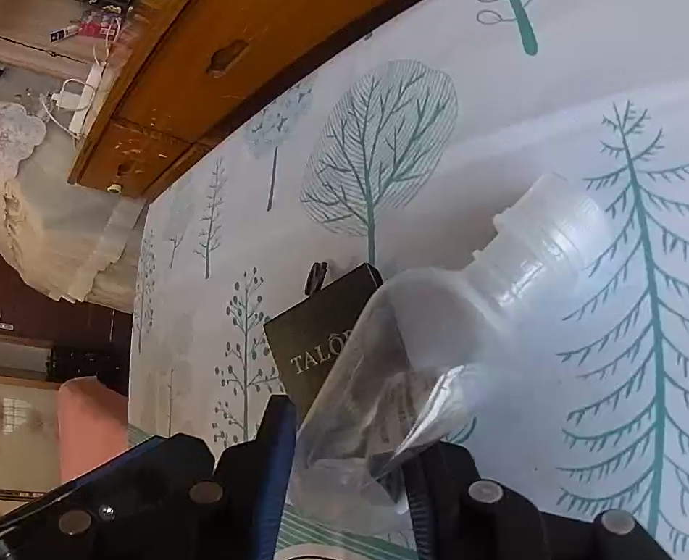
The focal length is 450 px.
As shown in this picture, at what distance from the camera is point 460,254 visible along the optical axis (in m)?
0.153

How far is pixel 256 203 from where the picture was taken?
271 mm

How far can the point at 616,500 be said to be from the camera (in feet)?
0.313

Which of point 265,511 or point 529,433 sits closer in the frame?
point 265,511

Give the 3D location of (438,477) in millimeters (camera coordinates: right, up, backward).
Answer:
(19, -40, -84)

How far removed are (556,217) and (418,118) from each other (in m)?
0.091

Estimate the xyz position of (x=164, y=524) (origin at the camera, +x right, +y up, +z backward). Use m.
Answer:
(-0.033, -0.045, -0.068)

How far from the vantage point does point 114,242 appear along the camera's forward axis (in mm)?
1048

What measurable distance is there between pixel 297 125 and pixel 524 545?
242mm

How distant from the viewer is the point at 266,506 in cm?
7.9

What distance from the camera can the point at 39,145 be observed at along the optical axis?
880mm

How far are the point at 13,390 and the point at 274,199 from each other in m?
2.929

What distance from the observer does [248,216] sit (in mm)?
275

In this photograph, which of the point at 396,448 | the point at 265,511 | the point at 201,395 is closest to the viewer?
the point at 265,511

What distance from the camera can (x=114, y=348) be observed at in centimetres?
288.3

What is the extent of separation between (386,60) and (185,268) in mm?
228

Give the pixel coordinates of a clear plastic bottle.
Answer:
[454,340]

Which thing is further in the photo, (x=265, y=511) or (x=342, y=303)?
(x=342, y=303)
